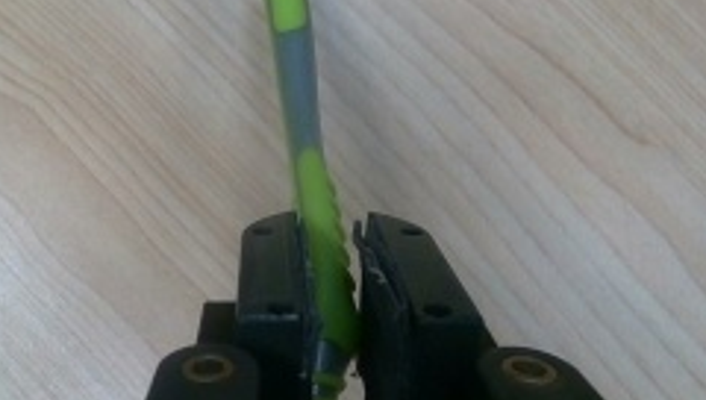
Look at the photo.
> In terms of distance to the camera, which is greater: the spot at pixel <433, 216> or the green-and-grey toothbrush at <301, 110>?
The spot at pixel <433, 216>
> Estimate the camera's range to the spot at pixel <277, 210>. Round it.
17 cm
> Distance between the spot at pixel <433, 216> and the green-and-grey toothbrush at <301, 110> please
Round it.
8 cm
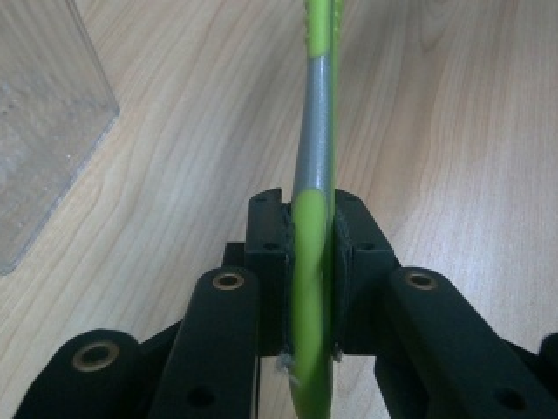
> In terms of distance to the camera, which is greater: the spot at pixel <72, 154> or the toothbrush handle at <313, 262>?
The spot at pixel <72, 154>
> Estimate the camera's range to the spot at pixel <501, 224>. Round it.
17 cm
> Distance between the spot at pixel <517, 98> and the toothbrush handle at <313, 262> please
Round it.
19 cm
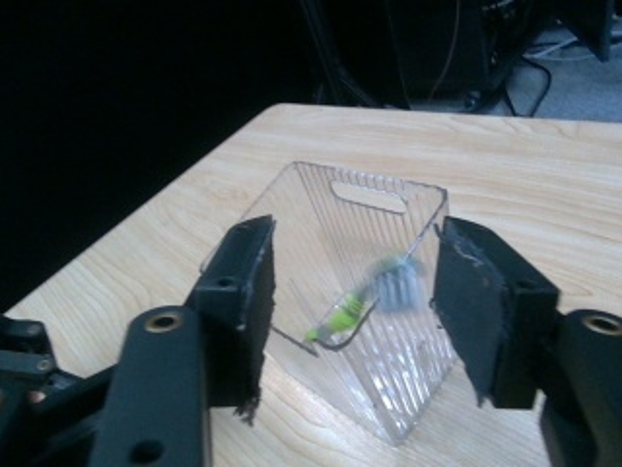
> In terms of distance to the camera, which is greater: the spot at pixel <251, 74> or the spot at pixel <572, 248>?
The spot at pixel <251, 74>
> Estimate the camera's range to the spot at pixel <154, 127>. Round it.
116 cm
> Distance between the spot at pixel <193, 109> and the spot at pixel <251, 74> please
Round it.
24 cm
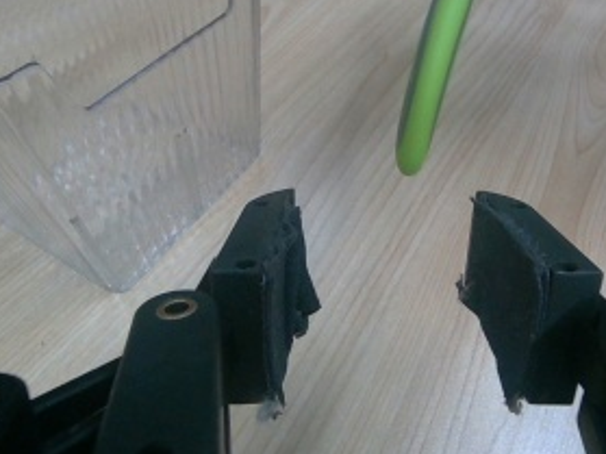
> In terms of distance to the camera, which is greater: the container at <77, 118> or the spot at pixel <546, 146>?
The spot at pixel <546, 146>
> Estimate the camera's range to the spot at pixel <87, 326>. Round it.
19 cm
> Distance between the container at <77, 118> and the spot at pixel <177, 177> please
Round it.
6 cm
